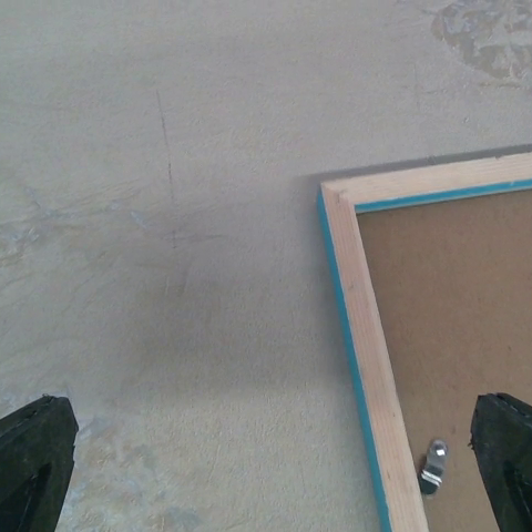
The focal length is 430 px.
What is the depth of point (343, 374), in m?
0.20
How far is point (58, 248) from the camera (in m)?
0.23
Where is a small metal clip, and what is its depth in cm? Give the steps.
Position in the image: (433, 470)
Opposite edges: (424, 495), (442, 441)
Apparent size = √((442 - 424)² + (495 - 441)²) = 57 px
Actual size ≈ 2.4 cm
Distance from the camera = focal length × actual size / apparent size = 430 × 2.4 / 57 = 18.1 cm
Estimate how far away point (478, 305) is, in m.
0.21
